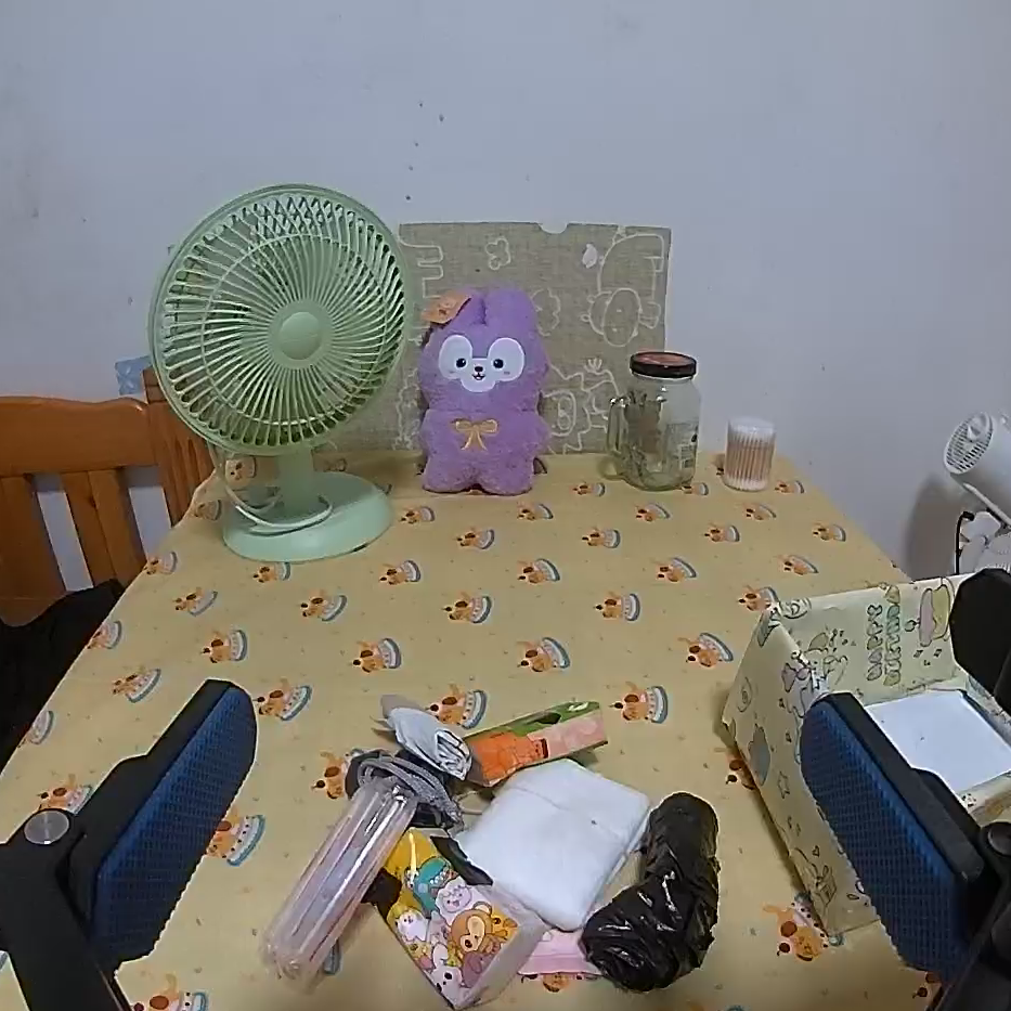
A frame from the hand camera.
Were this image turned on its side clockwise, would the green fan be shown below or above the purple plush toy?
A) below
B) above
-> B)
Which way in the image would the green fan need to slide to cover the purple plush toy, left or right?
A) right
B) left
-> A)
